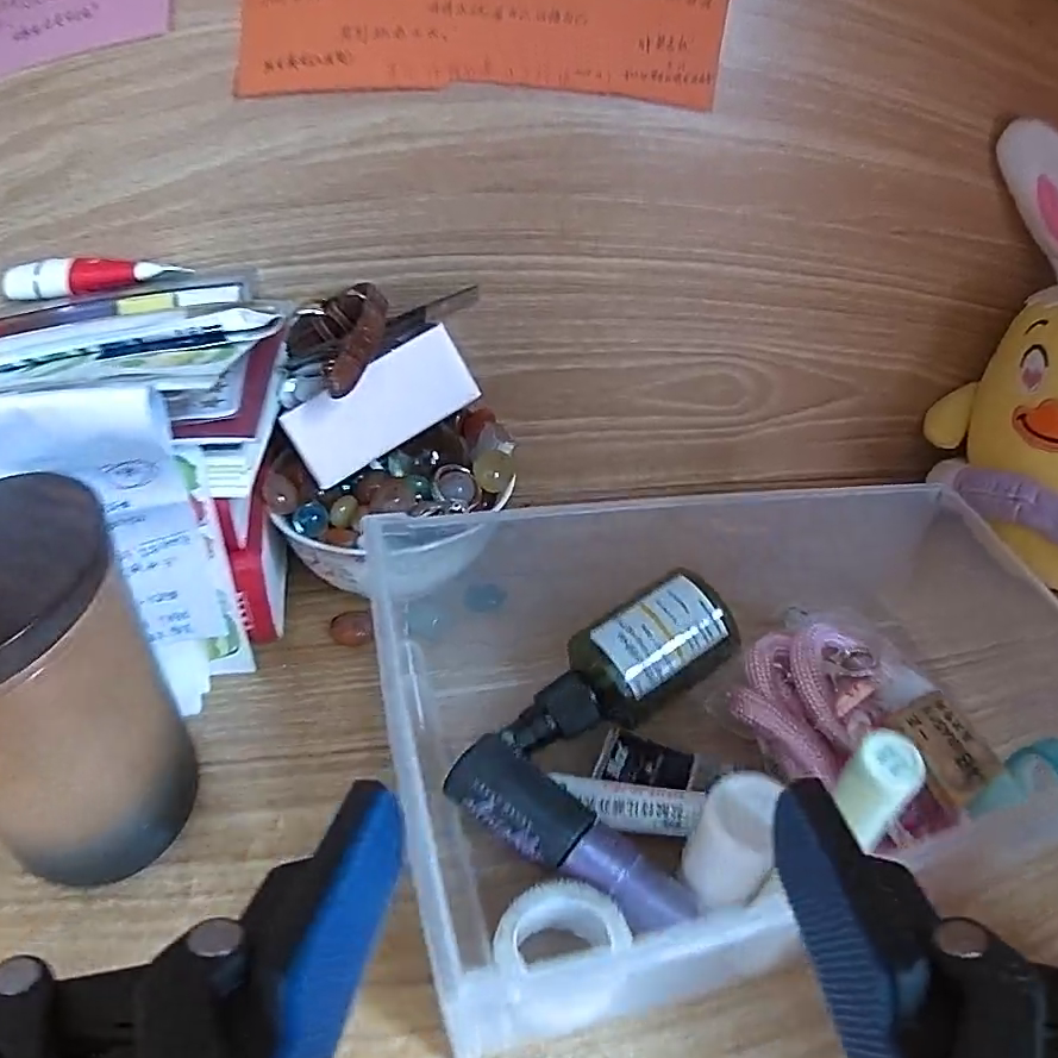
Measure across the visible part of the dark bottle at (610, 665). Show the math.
Real size ≈ 3.7 cm
Edges: (585, 628), (645, 716)
Size in pixels = sqrt((645 - 585)^2 + (716 - 628)^2) = 107 px
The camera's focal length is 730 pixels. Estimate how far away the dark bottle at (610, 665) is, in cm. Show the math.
Distance = focal length * real size / size in pixels = 730 * 3.7 / 107 = 25.2 cm
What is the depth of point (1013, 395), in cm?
35.2
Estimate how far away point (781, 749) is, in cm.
25.0
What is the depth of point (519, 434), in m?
0.36
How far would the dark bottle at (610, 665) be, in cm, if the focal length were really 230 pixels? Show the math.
Distance = focal length * real size / size in pixels = 230 * 3.7 / 107 = 8.0 cm
